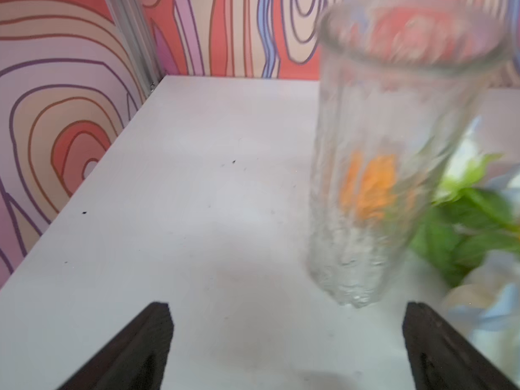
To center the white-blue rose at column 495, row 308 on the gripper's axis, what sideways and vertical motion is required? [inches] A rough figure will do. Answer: 5 in to the right, 2 in down
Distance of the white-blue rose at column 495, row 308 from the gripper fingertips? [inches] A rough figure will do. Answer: 5 in
